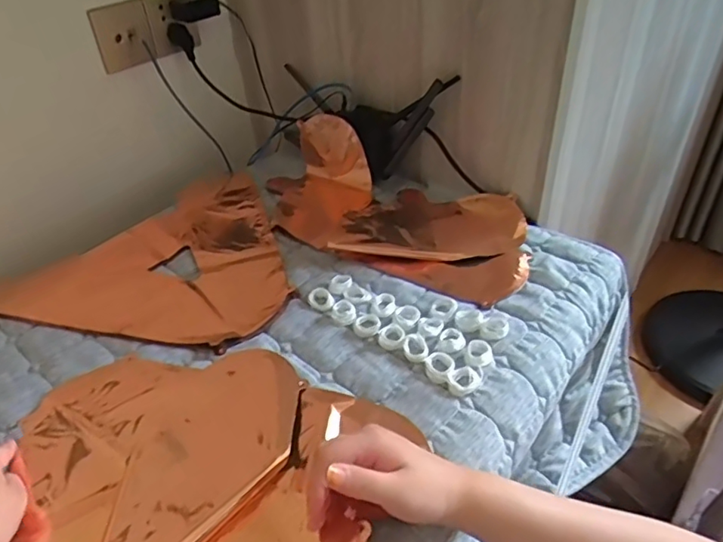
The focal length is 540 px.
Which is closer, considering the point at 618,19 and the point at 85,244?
the point at 618,19

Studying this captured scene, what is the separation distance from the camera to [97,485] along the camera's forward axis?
0.490 m

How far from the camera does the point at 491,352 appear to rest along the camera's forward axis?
1.863ft

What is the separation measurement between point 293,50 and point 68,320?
526 millimetres

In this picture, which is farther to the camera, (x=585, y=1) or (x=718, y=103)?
(x=718, y=103)

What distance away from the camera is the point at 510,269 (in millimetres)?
672

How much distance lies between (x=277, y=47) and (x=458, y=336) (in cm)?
58.2

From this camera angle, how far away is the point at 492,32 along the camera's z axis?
63.1cm

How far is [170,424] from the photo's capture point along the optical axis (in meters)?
0.529

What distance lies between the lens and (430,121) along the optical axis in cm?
74.6

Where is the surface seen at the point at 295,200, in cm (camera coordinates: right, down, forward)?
(-10.0, -10.6, 81.9)

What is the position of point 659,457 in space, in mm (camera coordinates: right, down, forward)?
(616, 386, 1126)

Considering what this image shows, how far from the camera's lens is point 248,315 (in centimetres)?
63.3

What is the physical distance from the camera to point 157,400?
1.814 ft

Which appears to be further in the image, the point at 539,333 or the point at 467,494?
the point at 539,333

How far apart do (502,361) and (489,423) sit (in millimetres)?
74

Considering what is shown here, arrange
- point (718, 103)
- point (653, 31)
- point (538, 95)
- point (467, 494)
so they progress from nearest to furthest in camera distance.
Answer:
point (467, 494) < point (538, 95) < point (653, 31) < point (718, 103)

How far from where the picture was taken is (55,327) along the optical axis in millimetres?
642

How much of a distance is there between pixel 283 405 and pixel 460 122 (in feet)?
1.432

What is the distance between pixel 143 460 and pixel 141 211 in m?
0.555

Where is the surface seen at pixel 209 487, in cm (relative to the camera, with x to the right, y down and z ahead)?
(-12.8, 18.3, 46.0)

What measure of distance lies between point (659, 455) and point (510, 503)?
2.897ft

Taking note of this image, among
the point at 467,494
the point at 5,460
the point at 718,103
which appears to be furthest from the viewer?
the point at 718,103
